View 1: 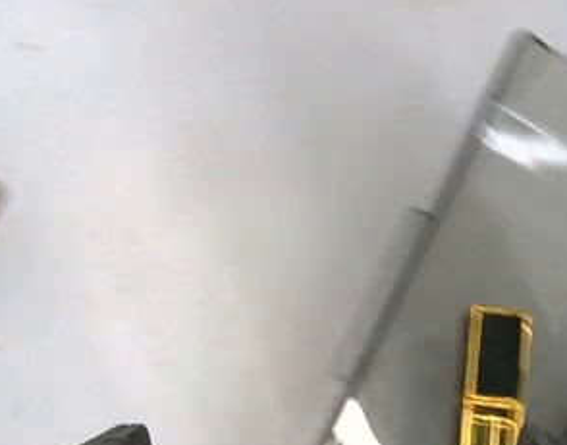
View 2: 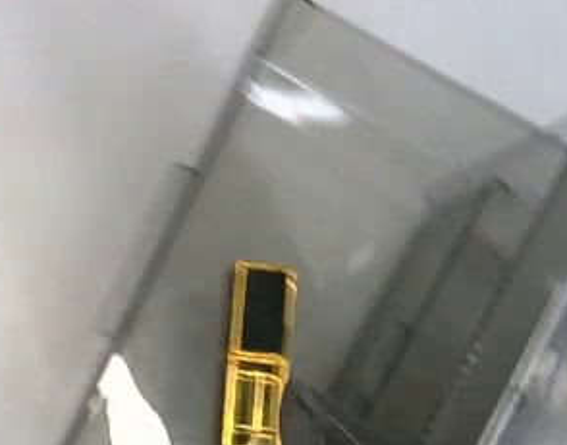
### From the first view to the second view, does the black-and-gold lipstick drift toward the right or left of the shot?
Left

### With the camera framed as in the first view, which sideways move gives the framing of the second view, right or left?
Right

